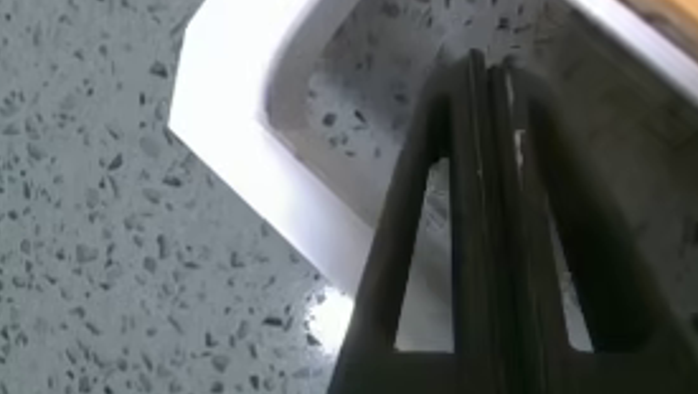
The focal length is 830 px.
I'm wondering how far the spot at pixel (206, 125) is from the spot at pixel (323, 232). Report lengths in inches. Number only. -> 1
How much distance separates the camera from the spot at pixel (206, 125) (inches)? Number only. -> 5
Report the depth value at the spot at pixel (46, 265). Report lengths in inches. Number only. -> 8
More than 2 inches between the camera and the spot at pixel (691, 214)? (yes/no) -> Yes.
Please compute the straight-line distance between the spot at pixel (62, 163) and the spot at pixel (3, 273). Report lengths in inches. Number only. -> 1
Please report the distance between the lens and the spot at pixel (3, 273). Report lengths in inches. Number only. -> 8
